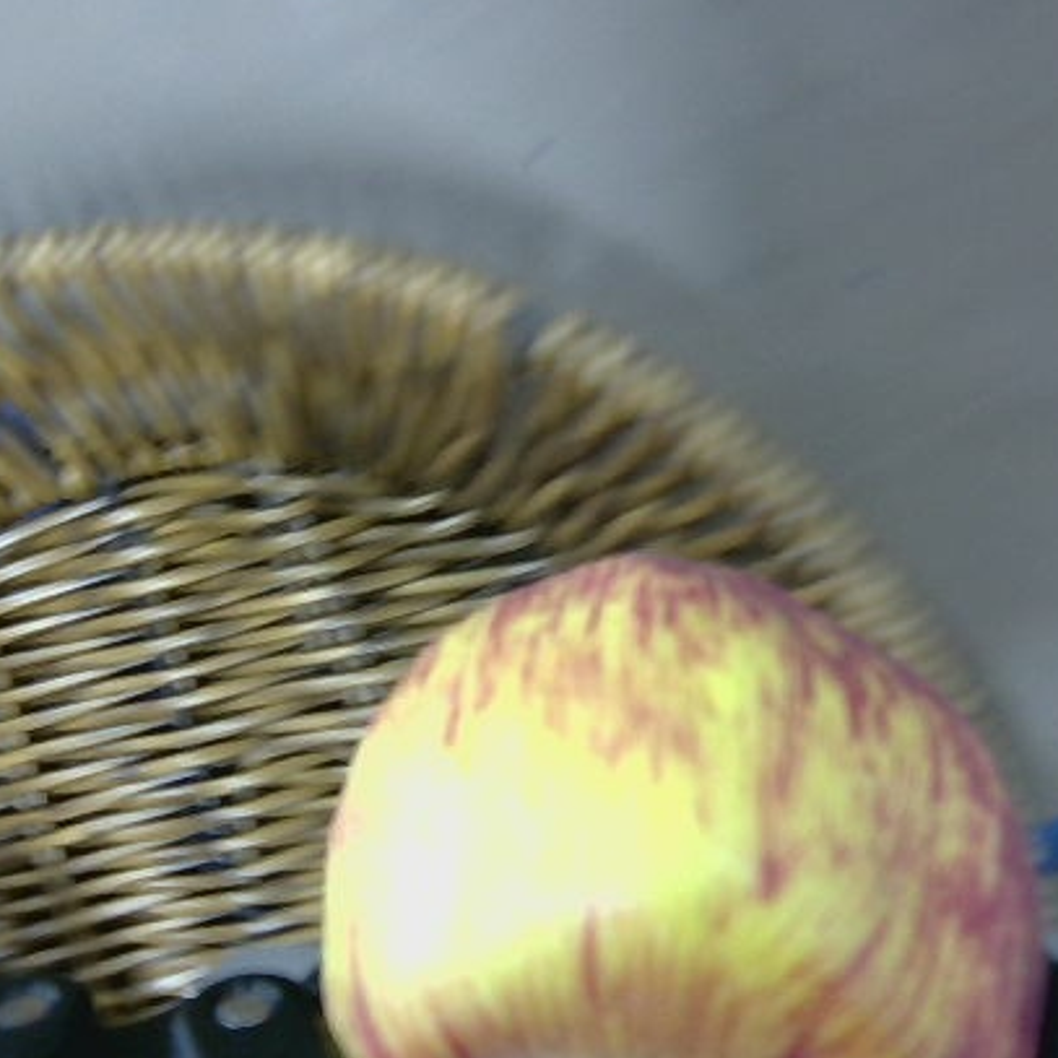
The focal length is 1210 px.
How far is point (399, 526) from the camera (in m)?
0.20
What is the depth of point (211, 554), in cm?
20.1
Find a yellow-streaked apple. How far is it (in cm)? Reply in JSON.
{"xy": [682, 851], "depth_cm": 10.1}
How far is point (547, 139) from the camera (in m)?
0.19
